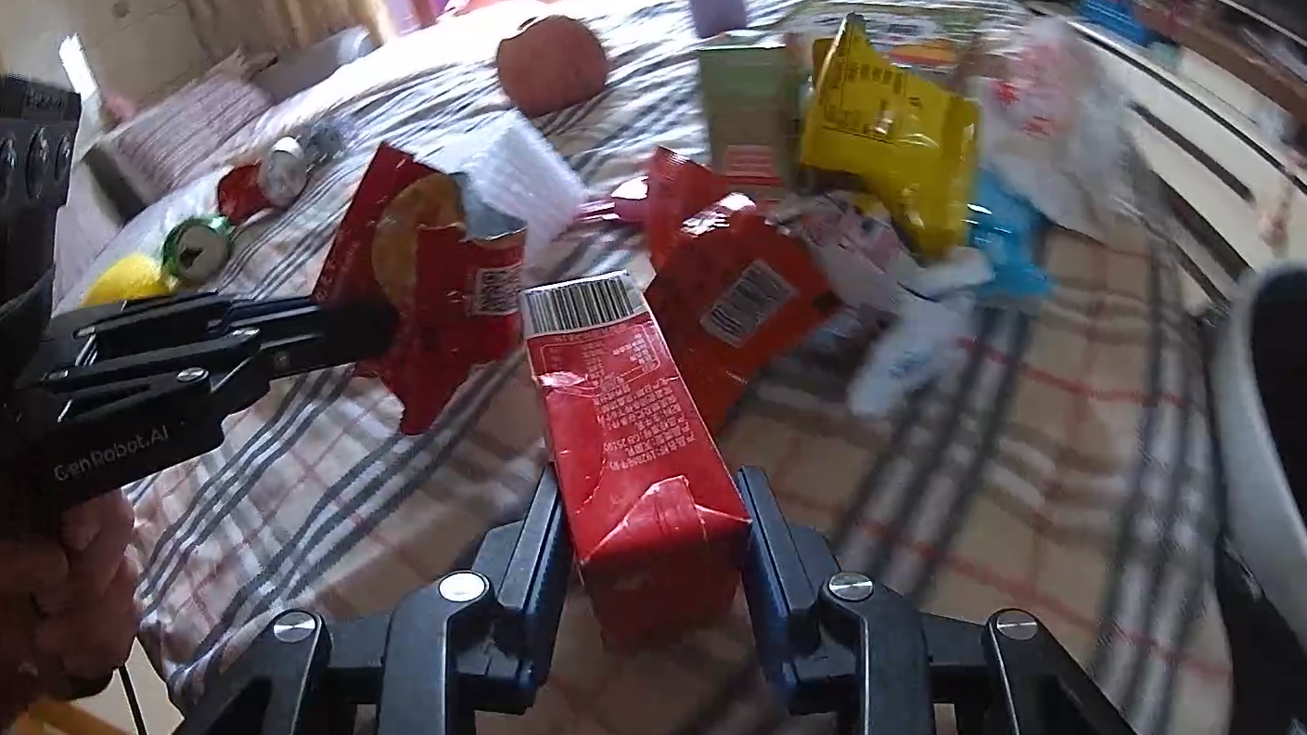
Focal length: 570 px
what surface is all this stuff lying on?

It's spread over a striped, plaid-patterned cloth that looks like a bed cover.

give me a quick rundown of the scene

A gripper is holding a red drink-style carton in the foreground, with a second black gripper coming in from the left. Behind it are crumpled red, yellow and blue wrappers, a few cans and a round orange-pink object, all on a patterned cloth.

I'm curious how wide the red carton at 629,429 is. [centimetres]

3.1 centimetres

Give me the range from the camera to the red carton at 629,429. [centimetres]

11.4 centimetres

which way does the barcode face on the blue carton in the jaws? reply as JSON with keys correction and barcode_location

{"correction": "the carton in the jaws is red, not blue", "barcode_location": "on the end farther from the gripper"}

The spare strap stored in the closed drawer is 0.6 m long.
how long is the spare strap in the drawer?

The spare strap is 0.6 m long.

